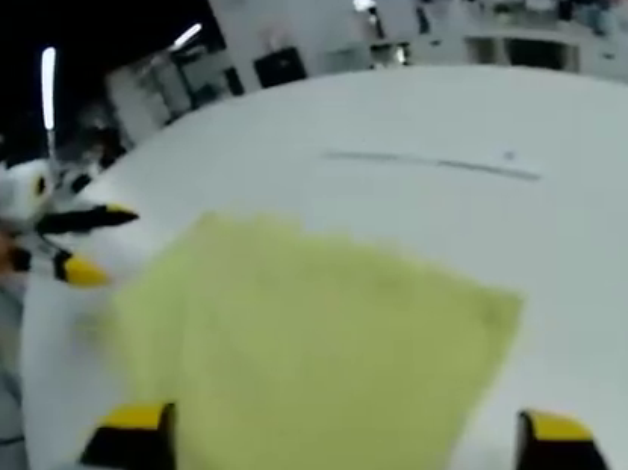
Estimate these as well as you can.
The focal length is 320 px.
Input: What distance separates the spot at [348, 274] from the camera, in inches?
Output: 9.3 inches
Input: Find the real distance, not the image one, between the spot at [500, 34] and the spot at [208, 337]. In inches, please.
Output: 93.3 inches
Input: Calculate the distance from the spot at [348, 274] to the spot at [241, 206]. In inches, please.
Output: 8.6 inches
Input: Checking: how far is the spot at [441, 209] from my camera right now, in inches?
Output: 10.7 inches
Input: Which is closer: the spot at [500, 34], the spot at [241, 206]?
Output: the spot at [241, 206]
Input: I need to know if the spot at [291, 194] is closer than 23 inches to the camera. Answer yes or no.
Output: yes
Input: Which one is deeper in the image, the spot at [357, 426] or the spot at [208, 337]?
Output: the spot at [208, 337]
